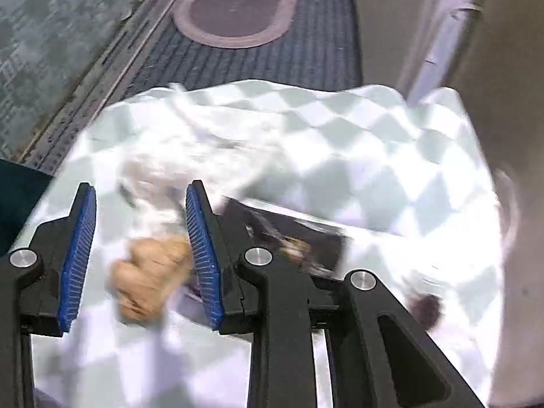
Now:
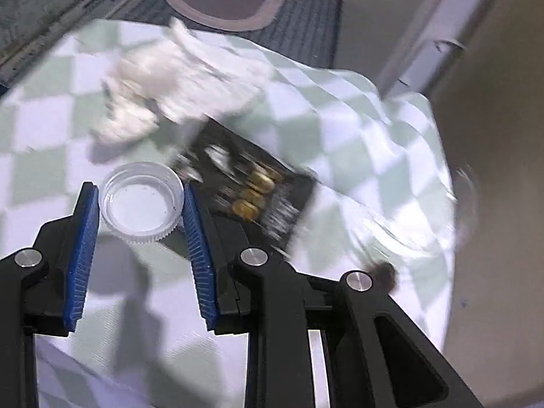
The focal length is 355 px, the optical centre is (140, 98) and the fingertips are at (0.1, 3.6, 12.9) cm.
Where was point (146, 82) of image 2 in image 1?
[159, 181]
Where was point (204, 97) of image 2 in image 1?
[222, 172]
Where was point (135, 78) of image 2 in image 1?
[148, 178]
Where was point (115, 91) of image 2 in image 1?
[133, 194]
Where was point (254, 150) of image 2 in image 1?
[279, 221]
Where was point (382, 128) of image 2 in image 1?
[411, 146]
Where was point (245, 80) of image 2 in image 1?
[259, 141]
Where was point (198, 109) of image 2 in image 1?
[218, 189]
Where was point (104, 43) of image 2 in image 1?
[116, 134]
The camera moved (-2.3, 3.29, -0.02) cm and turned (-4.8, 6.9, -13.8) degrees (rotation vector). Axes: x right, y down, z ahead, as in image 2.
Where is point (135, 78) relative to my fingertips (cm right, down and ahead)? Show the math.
Match in image 1: (148, 178)
Lens distortion: small
With the camera's turn undone = (148, 178) rotated by (4.8, -6.9, 13.8) degrees = (90, 142)
Disparity in y = 142 - 78 = 64 px
Pixels from centre = 142 - 98 = 44 px
Depth = (focal length * move down - pixels from centre * move ahead) / disparity = (355 * 3.29 - 44 * (-0.02)) / 64 = (1167.95 - (-0.88)) / 64 = 1168.83 / 64 = 18.3 cm
Right of the camera = (x - centre x) * depth / focal length = (135 - 140) * 18.3 / 355 = -0.3 cm
Down from the camera = (y - centre y) * depth / focal length = (78 - 98) * 18.3 / 355 = -1.0 cm
Offset = (right, down, depth) - fingertips = (-0.3, -1.0, 18.3) - (0.1, 3.6, 12.9) = (-0.4, -4.6, 5.4) cm
If I closed now, would that point be between the fingertips? no
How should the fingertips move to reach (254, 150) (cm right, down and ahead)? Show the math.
Match in image 1: (279, 221)
Lens distortion: too large to triangulate
Estimated depth: about 16.4 cm
Right of the camera: about 5.5 cm
Down from the camera: about 2.5 cm
Offset = (right, down, depth) - fingertips = (5.5, 2.5, 16.4) - (0.1, 3.6, 12.9) = (5.4, -1.1, 3.5) cm
If I closed now, would that point be between the fingertips? no
